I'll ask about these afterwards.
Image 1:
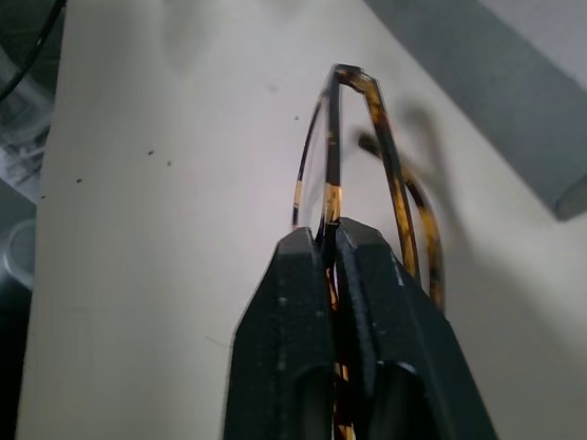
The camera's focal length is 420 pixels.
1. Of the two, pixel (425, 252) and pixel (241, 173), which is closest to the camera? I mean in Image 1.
Pixel (425, 252), by the look of it.
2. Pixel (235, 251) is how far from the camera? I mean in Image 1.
Roughly 5.6 inches.
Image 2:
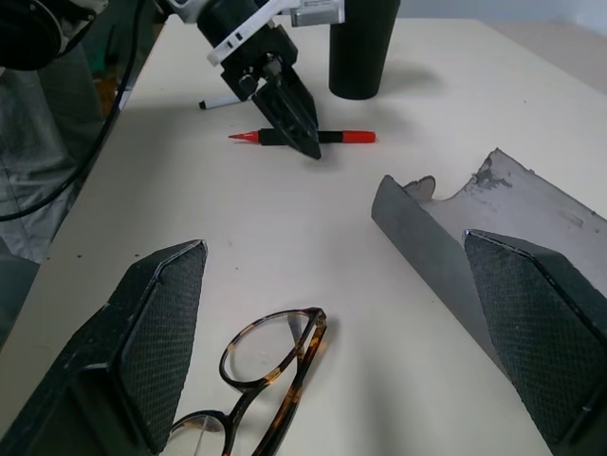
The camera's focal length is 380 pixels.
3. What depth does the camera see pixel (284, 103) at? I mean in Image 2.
11.7 inches or so.
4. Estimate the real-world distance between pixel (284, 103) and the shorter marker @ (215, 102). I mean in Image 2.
approx 5.1 inches
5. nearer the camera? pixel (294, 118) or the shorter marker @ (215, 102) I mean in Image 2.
Pixel (294, 118), by the look of it.
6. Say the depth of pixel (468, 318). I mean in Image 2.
Roughly 8.3 inches.
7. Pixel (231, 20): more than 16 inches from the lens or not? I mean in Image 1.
No
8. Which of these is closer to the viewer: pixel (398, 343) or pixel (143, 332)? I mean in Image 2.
Closer: pixel (143, 332)
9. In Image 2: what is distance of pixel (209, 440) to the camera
Its depth is about 6.5 inches.
